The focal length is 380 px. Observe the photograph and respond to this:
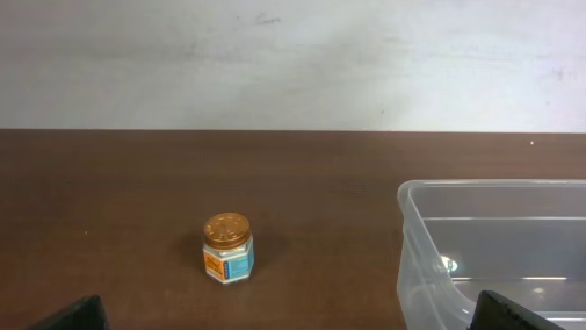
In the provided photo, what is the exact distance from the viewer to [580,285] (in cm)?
32.1

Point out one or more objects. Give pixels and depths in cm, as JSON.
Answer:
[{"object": "table", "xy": [293, 185], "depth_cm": 48.6}, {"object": "gold lid", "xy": [228, 246], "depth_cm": 31.5}]

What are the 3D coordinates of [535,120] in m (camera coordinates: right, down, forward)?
(0.411, -0.076, 0.635)

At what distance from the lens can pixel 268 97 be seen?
2.025 ft

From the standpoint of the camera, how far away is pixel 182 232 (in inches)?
15.58

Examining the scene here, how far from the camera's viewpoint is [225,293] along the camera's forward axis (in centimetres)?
32.3

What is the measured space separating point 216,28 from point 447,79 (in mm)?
368

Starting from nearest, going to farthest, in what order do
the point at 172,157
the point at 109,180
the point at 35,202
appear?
the point at 35,202
the point at 109,180
the point at 172,157

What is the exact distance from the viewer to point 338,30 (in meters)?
0.571

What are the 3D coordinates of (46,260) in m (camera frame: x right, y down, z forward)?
(-0.236, 0.092, 0.356)

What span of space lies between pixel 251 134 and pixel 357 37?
224 mm

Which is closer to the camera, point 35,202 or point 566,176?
point 35,202

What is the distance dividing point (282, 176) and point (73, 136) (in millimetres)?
364

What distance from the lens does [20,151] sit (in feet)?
1.846

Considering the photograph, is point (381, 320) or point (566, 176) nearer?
point (381, 320)

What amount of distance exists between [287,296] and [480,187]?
181 mm

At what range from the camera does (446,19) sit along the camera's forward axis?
0.563 m

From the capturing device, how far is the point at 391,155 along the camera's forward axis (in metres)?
0.564
